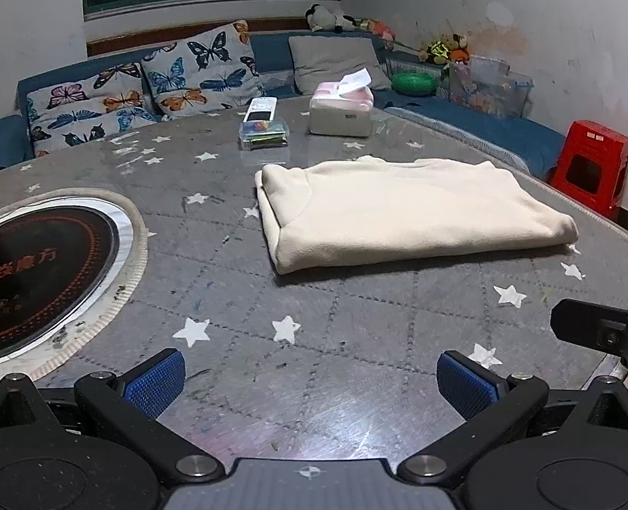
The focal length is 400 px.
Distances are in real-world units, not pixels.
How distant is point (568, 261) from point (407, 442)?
241 millimetres

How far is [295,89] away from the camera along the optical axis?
7.218ft

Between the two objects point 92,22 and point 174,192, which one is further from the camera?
point 92,22

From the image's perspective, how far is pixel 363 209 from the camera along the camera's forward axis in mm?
308

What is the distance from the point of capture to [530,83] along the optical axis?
1.780 m

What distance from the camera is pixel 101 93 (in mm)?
1592

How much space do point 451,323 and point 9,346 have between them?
314mm

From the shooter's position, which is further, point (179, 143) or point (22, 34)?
point (22, 34)

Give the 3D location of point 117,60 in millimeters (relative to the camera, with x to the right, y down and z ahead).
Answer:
(-1013, -1004, 1660)

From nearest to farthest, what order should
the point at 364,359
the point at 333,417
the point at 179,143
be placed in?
1. the point at 333,417
2. the point at 364,359
3. the point at 179,143

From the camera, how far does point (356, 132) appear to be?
0.536 metres

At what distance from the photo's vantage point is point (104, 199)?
0.394 meters

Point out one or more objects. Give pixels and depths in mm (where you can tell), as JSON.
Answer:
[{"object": "cream fleece garment", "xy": [407, 209], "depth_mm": 310}, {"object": "round black induction hob", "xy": [19, 272], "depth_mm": 287}, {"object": "white tissue box", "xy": [341, 113], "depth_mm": 522}, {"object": "small clear box", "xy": [263, 132]}]

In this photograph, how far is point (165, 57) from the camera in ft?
5.668

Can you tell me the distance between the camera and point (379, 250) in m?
0.280

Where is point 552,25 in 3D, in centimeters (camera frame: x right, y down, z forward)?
(127.7, -123.0, 154.1)

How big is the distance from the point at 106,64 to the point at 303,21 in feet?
4.692

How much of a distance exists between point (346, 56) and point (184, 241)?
2.298 m
